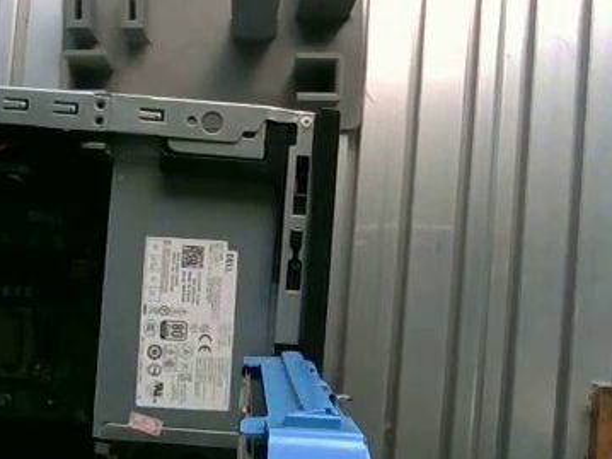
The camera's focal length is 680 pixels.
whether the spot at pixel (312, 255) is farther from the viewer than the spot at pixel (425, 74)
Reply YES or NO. NO
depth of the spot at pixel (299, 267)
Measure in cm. ~29.9 cm
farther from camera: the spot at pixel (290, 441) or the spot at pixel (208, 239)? the spot at pixel (208, 239)
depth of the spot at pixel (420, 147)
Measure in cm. ~48.2 cm
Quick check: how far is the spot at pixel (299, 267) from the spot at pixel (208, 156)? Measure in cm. ~6.3 cm
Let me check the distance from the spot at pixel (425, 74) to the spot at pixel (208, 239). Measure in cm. ~24.8 cm
